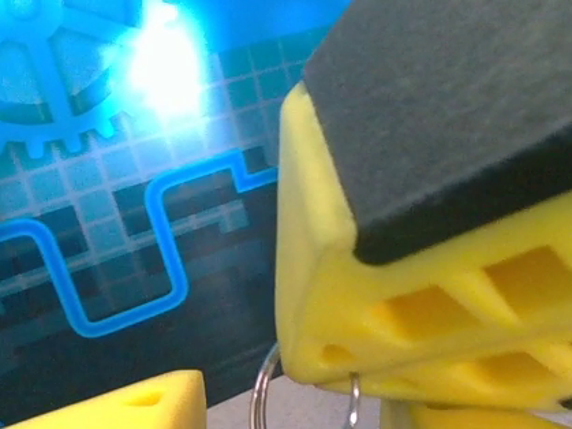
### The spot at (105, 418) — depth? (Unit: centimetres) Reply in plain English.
I'd say 7.3 cm.

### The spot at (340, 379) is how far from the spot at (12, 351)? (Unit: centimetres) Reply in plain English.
That's roughly 58.6 cm.

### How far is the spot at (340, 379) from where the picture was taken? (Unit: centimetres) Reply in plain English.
Somewhere near 6.8 cm.

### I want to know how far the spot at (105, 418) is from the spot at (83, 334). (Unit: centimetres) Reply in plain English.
I'd say 55.5 cm.

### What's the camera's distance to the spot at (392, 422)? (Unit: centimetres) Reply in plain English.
That's 8.5 cm.

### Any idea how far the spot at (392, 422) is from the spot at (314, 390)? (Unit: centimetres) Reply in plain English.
Around 58.1 cm, point to point.

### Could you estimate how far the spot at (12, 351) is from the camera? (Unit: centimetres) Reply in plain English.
Its depth is about 55.9 cm.

